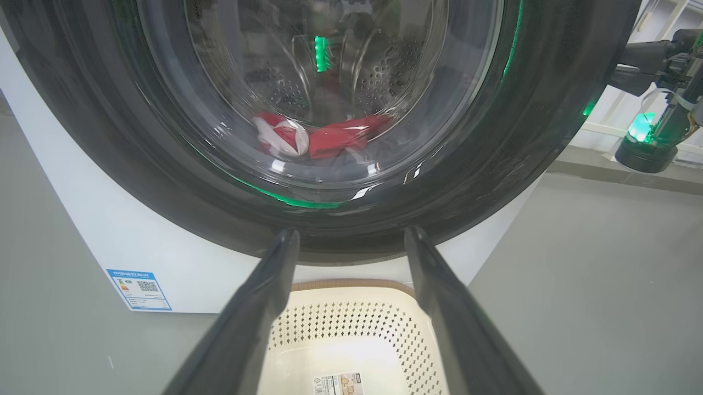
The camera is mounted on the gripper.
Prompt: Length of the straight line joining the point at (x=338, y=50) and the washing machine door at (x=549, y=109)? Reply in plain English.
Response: The distance of the point at (x=338, y=50) from the washing machine door at (x=549, y=109) is about 23.4 centimetres.

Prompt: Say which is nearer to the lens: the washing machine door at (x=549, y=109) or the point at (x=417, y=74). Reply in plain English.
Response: From the camera's viewpoint, the closer of the washing machine door at (x=549, y=109) and the point at (x=417, y=74) is the washing machine door at (x=549, y=109).

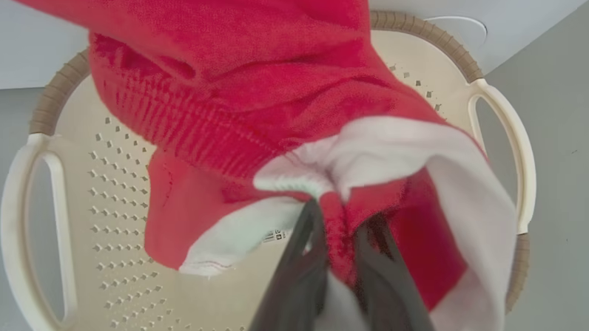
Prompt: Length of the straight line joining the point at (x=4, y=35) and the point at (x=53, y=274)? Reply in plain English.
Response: The distance of the point at (x=4, y=35) from the point at (x=53, y=274) is about 17.3 centimetres.

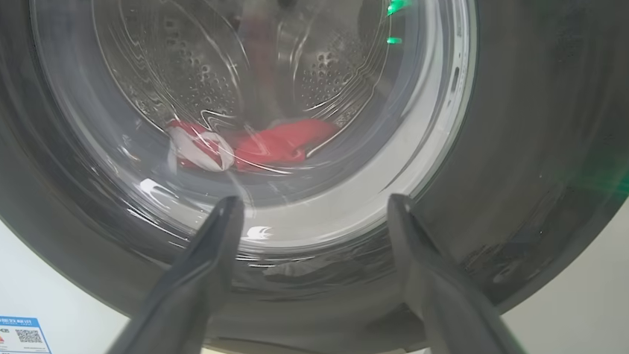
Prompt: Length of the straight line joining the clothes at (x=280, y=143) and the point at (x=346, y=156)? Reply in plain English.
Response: The distance of the clothes at (x=280, y=143) from the point at (x=346, y=156) is about 8.2 centimetres.

